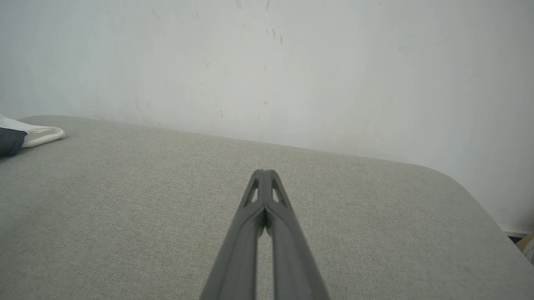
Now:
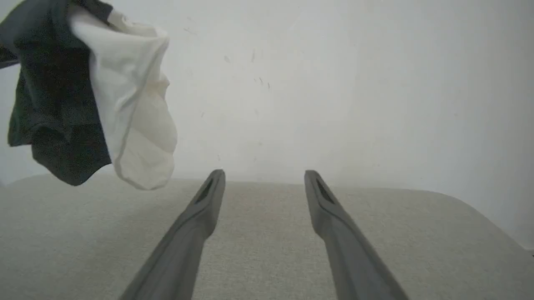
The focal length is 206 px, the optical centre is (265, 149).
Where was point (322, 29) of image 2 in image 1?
out of view
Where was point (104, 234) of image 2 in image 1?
[111, 178]
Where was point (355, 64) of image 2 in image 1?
[378, 26]
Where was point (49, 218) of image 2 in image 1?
[53, 159]
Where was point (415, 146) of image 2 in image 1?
[421, 121]
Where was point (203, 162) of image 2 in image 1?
[205, 116]
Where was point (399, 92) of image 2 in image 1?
[417, 63]
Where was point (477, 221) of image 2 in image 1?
[465, 200]
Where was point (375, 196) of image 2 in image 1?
[373, 165]
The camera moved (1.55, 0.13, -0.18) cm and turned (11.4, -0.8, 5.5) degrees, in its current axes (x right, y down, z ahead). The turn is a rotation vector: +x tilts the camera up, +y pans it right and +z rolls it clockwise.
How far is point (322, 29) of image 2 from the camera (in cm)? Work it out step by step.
In image 1: out of view, so can't triangulate
Estimated depth ≈ 42.6 cm
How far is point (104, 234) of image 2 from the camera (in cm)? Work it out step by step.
In image 1: (111, 178)
Lens distortion: small
Without the rotation = (111, 178) rotated by (-11.4, 0.8, -5.5) degrees = (112, 237)
Disparity in x = 112 − 104 = 8 px, too small to triangulate
Estimated depth ≈ 29.1 cm
